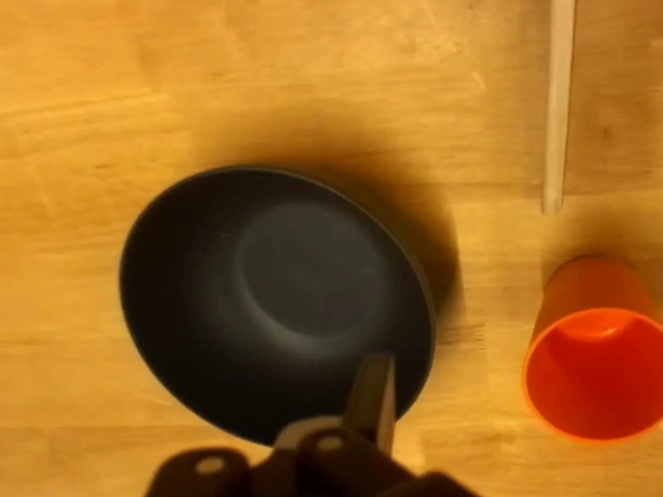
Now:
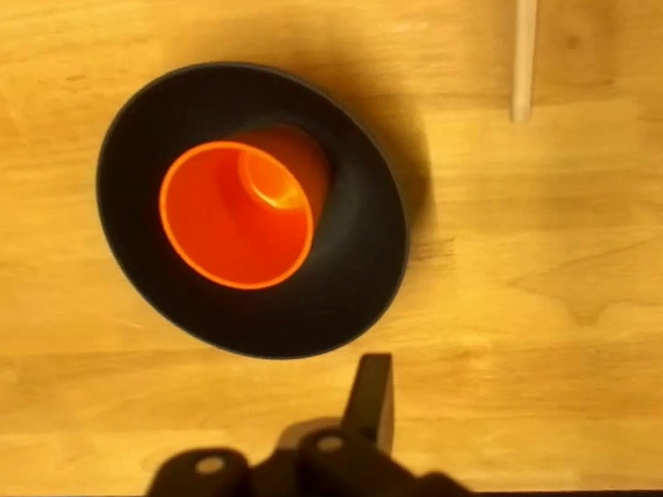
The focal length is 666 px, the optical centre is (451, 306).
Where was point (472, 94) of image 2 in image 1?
[501, 183]
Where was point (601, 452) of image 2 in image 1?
out of view
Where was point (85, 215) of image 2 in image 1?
[112, 296]
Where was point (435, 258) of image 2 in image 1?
[464, 342]
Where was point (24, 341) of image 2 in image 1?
[54, 414]
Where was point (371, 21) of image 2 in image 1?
[398, 112]
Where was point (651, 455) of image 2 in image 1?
out of view
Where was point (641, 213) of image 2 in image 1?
out of view
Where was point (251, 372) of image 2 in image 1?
hidden
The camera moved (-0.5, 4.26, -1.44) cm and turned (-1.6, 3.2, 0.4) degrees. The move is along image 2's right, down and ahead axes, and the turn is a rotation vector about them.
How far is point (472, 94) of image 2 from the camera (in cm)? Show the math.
Same point in image 1: (501, 183)
Lens distortion: small
Corrected for the turn = (501, 183) rotated by (1.6, -3.2, -0.4) degrees = (463, 164)
Parallax in y = 164 - 94 = 70 px
Pixels from centre = 164 - 306 = -142 px
Depth = (focal length * move down - pixels from centre * move ahead) / parallax = (666 * 4.26 - (-142) * (-1.44)) / 70 = (2837.16 - 204.48) / 70 = 2632.68 / 70 = 37.6 cm
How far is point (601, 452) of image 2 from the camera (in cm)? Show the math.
Same point in image 1: out of view, so can't triangulate
Depth by eye ~ 50.2 cm
